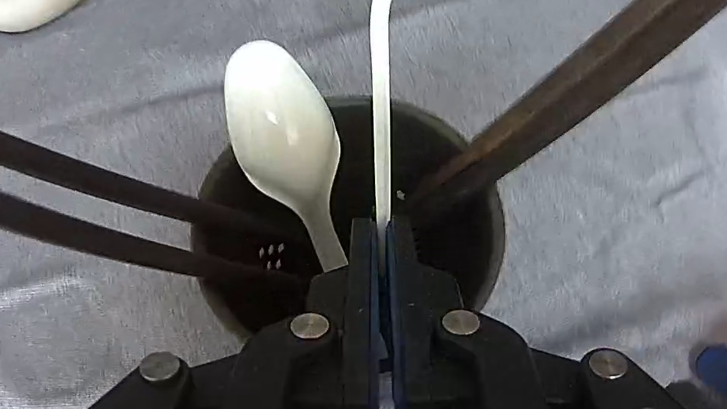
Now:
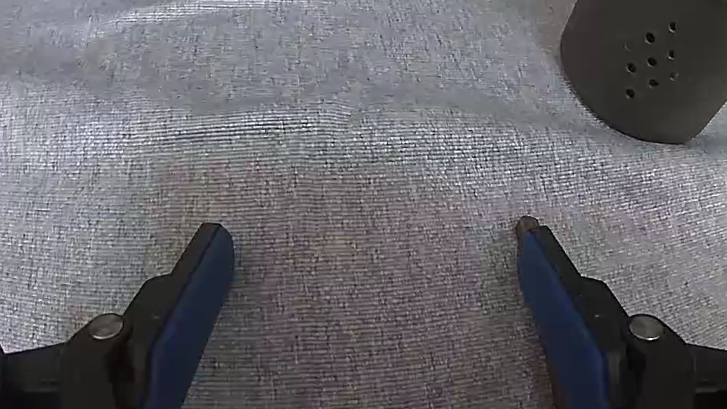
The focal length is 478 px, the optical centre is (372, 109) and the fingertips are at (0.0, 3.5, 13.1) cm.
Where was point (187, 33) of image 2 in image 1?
[18, 322]
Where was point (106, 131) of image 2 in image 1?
out of view
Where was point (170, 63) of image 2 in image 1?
[14, 353]
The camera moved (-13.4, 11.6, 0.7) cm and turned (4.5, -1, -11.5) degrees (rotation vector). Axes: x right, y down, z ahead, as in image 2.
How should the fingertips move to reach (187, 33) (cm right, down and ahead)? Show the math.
Same point in image 1: (18, 322)
Lens distortion: too large to triangulate
Depth by eye ≈ 17.0 cm
Right of the camera ≈ -7.0 cm
Down from the camera ≈ -2.9 cm
Offset = (right, down, depth) − fingertips = (-7.0, -2.9, 17.0) − (0.0, 3.5, 13.1) = (-7.0, -6.4, 3.9) cm
Between the fingers? no
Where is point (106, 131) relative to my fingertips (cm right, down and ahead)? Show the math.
Same point in image 1: out of view, so can't triangulate
Depth by eye ≈ 13.8 cm
Right of the camera ≈ -8.6 cm
Down from the camera ≈ 0.7 cm
Offset = (right, down, depth) − fingertips = (-8.6, 0.7, 13.8) − (0.0, 3.5, 13.1) = (-8.6, -2.8, 0.7) cm
Between the fingers? no
